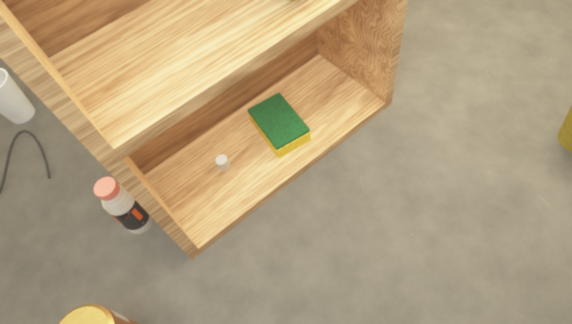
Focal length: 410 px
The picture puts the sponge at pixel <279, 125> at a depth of 25.7 in.
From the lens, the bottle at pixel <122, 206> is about 22.2 in away.
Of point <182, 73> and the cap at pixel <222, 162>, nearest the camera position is point <182, 73>.
